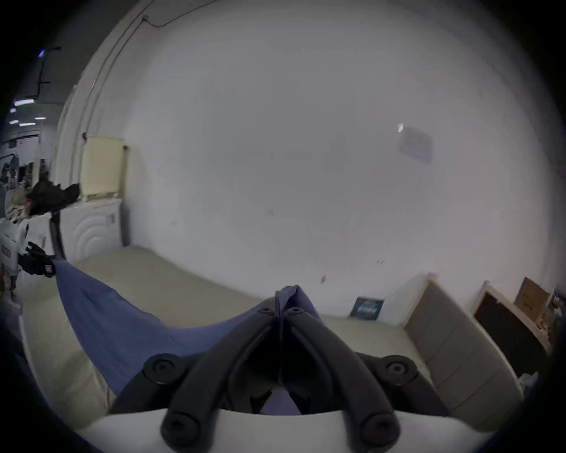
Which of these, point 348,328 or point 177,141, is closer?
point 348,328

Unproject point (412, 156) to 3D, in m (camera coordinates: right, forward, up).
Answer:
(0.639, 0.620, 0.350)

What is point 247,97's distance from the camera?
699mm

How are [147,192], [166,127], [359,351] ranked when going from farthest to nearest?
[147,192] → [166,127] → [359,351]

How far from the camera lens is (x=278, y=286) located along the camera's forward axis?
0.87 meters

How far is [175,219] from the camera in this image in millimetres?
923

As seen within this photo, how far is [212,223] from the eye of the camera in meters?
0.87

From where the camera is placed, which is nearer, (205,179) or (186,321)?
(186,321)

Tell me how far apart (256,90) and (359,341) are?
53.19 inches

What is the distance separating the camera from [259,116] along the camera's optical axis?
0.71 metres

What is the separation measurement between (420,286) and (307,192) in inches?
33.06

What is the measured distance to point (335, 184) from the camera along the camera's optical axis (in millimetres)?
726

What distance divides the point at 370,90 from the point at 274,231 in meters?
0.90

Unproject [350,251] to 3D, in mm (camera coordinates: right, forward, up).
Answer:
(332, 772, -122)

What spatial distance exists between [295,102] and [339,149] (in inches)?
12.53

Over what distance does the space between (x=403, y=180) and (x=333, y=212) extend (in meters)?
0.39

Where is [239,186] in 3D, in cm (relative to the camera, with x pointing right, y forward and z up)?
(-21.9, 80.7, 20.2)

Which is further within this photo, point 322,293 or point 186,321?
point 322,293

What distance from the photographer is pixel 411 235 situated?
2.288ft

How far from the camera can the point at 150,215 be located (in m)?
0.97

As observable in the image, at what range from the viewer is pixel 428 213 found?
657 millimetres

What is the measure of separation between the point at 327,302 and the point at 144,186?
1.47 meters

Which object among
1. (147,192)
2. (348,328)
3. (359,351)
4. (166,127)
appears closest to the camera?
(359,351)
